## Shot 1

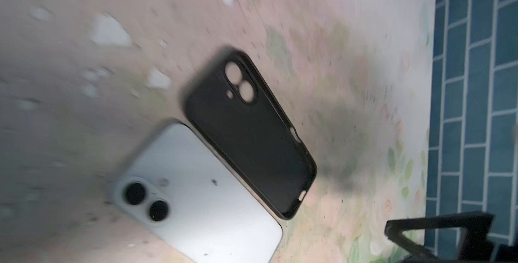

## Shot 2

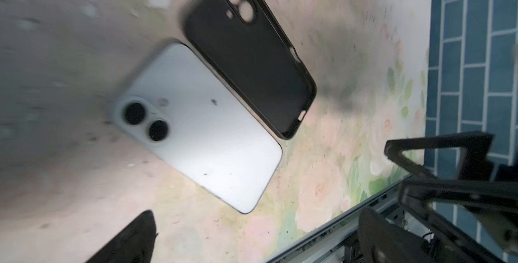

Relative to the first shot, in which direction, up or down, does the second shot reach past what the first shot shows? Down
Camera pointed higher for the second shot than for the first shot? No
